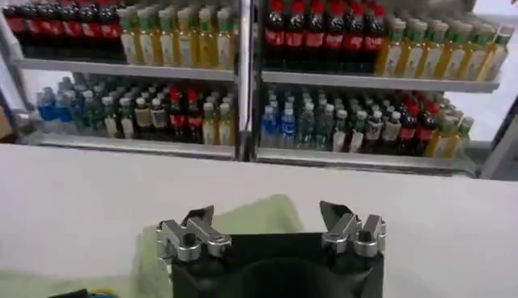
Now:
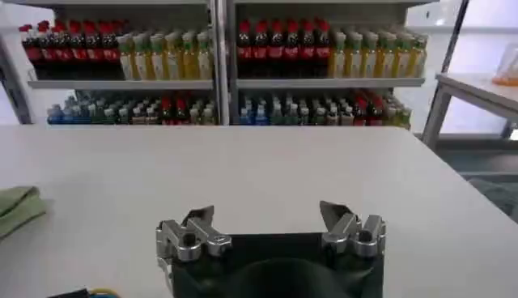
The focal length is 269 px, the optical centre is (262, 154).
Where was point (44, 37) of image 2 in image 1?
[29, 5]
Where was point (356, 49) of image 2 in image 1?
[417, 42]
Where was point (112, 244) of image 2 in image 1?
out of view
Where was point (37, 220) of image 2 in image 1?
out of view
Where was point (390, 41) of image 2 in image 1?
[462, 33]
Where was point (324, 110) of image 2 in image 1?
[365, 114]
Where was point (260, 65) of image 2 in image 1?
[292, 54]
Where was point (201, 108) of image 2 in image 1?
[216, 101]
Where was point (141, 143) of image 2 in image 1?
[128, 194]
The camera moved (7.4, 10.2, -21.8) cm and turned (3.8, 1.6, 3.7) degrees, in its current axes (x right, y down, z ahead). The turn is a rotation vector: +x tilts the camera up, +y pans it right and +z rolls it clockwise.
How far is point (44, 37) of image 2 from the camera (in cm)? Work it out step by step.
In image 1: (29, 5)
Lens distortion: small
Corrected for the turn = (29, 5) rotated by (-3.8, -1.6, -3.7) degrees = (15, 39)
Disparity in x = 15 − 44 = -29 px
Pixels from centre = 15 − 262 = -247 px
Depth = (focal length × move right − pixels from centre × move ahead) / disparity = (269 × 7.4 − (-247) × (-21.8)) / (-29) = (1990.6 − 5384.6) / (-29) = -3394 / (-29) = 117.0 cm
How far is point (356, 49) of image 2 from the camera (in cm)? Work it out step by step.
In image 1: (417, 42)
Lens distortion: small
Corrected for the turn = (417, 42) rotated by (-3.8, -1.6, -3.7) degrees = (397, 55)
Disparity in x = 397 − 356 = 41 px
Pixels from centre = 397 − 262 = 135 px
Depth = (focal length × move right − pixels from centre × move ahead) / disparity = (269 × 7.4 − 135 × (-21.8)) / 41 = (1990.6 − (-2943)) / 41 = 4933.6 / 41 = 120.3 cm
